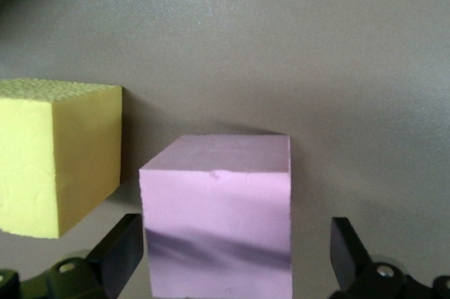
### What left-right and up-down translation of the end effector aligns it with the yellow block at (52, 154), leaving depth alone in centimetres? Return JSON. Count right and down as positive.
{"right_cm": -7.6, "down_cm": -4.7}

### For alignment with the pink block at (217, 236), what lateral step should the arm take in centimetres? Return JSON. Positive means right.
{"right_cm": -0.6}

